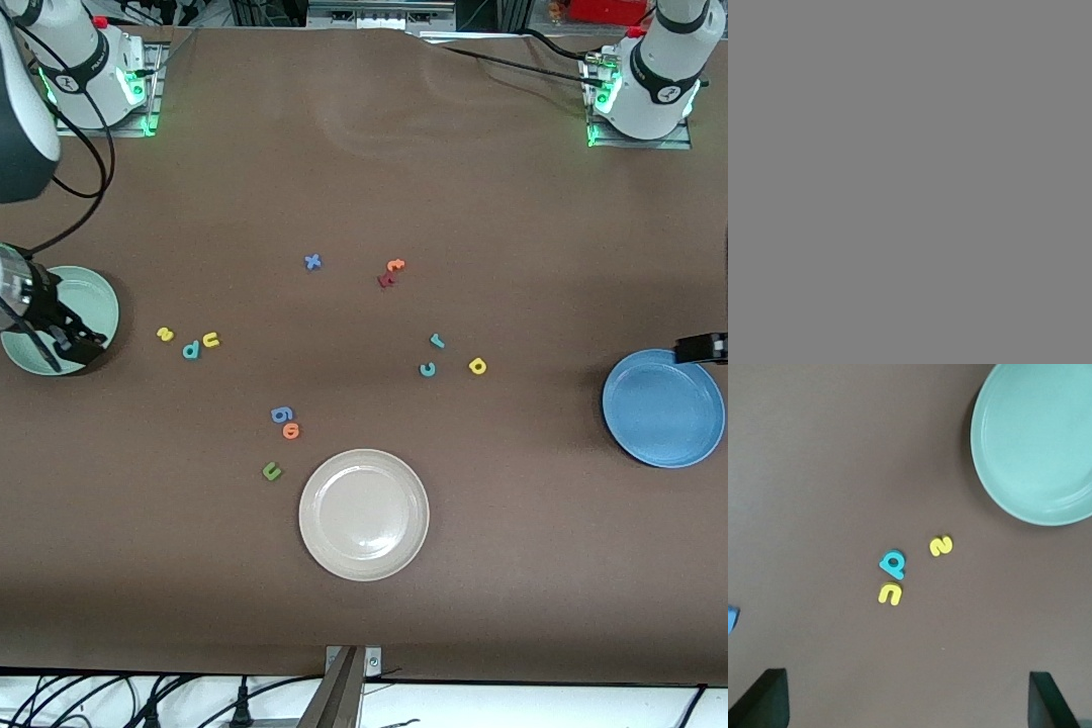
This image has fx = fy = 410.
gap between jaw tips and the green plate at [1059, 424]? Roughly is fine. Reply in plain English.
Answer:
I estimate 355 mm.
